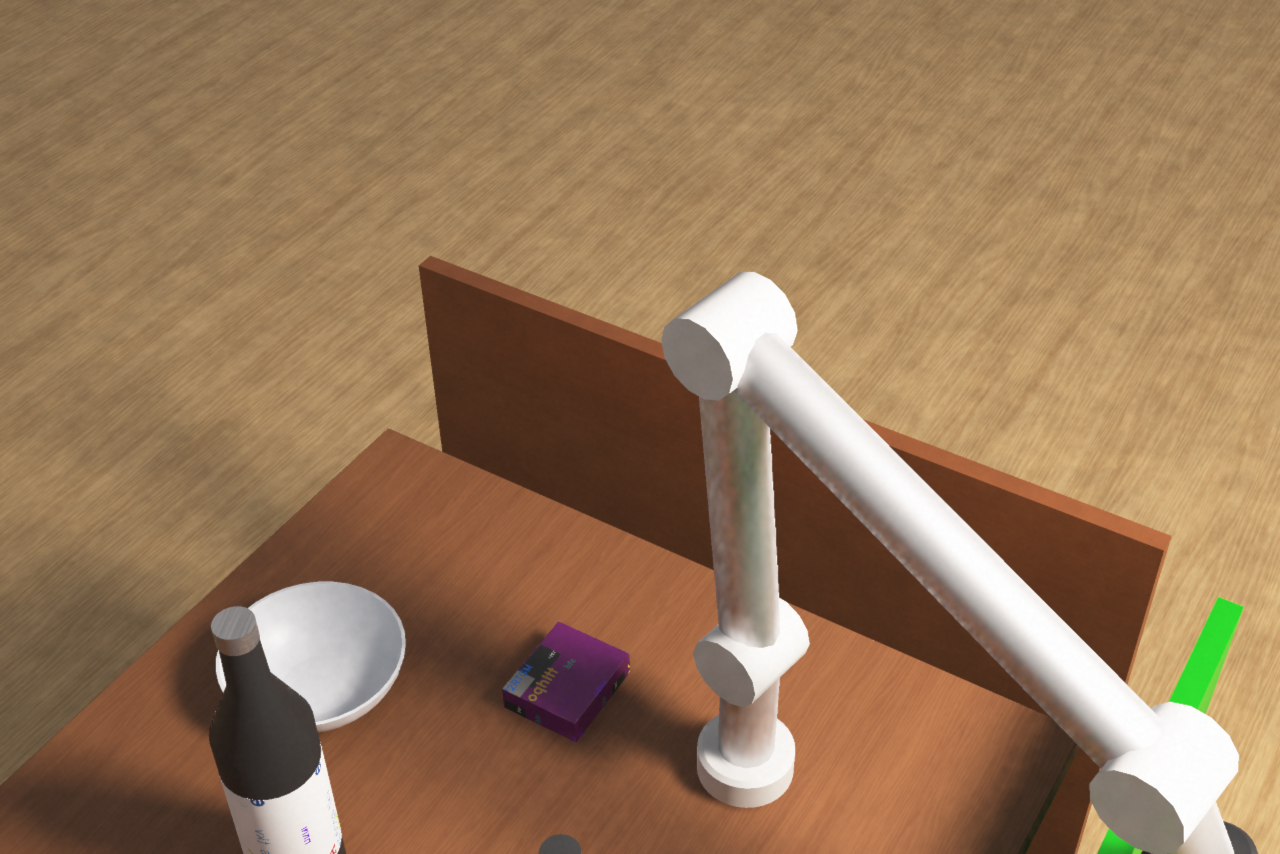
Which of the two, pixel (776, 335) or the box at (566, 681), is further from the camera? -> box at (566, 681)
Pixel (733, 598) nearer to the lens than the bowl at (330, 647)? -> yes
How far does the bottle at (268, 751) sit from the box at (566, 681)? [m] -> 0.33
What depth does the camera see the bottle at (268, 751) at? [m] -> 1.15
